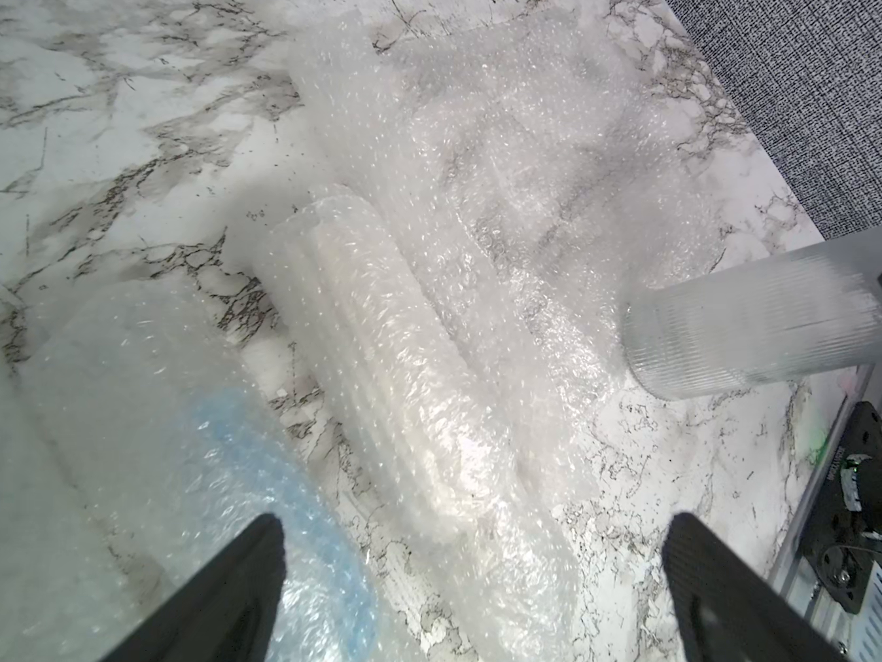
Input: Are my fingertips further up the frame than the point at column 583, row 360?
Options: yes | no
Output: no
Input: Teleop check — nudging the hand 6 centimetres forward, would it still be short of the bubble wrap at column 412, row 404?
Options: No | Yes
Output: Yes
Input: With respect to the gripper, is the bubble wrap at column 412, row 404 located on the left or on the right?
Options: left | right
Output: left
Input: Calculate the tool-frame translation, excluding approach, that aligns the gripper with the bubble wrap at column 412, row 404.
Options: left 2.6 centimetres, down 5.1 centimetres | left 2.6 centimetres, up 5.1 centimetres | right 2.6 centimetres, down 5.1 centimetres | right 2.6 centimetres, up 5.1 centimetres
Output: left 2.6 centimetres, down 5.1 centimetres
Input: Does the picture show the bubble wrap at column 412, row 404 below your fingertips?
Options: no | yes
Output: no
